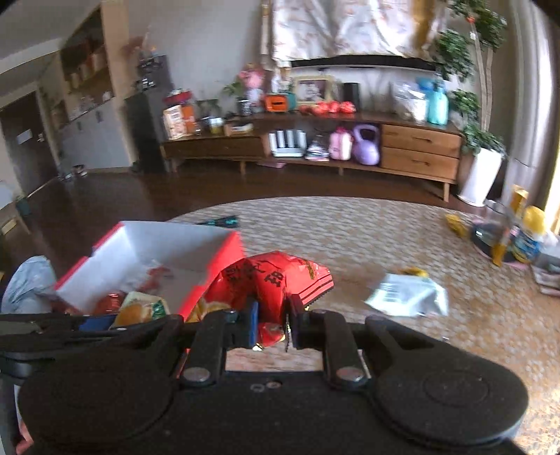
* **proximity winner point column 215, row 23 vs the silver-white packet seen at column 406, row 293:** The silver-white packet seen at column 406, row 293
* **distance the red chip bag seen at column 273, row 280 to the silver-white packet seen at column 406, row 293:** 10.6 inches
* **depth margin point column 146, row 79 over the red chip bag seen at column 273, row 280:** 74.3 inches
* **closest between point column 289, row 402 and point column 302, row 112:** Point column 289, row 402
